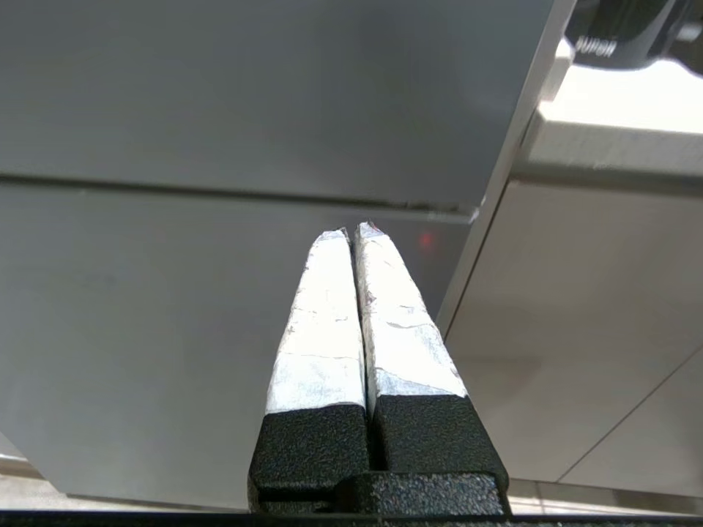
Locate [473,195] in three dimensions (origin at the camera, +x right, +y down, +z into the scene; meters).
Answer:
(0.092, -0.052, 0.375)

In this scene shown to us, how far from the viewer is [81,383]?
58.7 cm

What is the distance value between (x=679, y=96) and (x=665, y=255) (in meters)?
0.164

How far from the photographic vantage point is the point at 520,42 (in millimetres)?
296

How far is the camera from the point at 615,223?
1.646ft

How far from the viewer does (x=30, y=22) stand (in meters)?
0.270

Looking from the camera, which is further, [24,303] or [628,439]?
[628,439]

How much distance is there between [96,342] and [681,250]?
2.093 feet

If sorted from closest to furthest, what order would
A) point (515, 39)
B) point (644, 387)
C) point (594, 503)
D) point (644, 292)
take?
point (515, 39)
point (644, 292)
point (644, 387)
point (594, 503)

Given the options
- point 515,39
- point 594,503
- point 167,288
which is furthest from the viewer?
point 594,503

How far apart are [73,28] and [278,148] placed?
0.474ft

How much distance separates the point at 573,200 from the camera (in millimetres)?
479

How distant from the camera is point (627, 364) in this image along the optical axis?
0.677 m

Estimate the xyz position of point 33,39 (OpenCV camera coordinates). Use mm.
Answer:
(-195, -138, 276)

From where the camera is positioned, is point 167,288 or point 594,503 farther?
point 594,503

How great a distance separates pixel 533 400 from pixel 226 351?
0.490 metres

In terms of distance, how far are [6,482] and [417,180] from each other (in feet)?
3.364

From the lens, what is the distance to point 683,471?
929 millimetres

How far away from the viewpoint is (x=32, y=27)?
272 millimetres

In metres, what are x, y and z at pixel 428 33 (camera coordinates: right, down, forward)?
(0.045, -0.136, 0.288)

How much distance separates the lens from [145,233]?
389 millimetres

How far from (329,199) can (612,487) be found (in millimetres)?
985

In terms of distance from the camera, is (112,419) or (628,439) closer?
(112,419)
